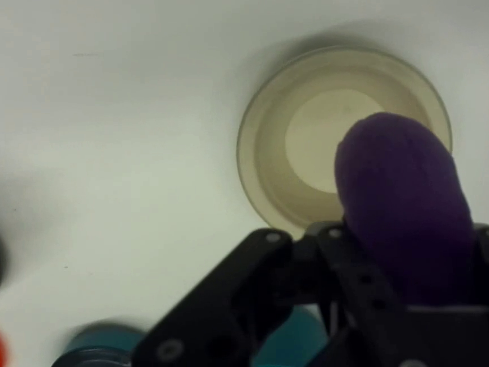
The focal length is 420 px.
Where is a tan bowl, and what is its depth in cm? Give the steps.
Position in the image: (342, 84)
Opposite edges: (243, 185), (421, 74)
Size in the image = √((421 − 243)² + (185 − 74)²) = 210 px
Actual size ≈ 15.7 cm
Depth = focal length × actual size ÷ size in the image = 420 × 15.7 ÷ 210 = 31.4 cm
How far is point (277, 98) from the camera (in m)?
0.302
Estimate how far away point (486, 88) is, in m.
0.328
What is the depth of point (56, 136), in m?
0.329
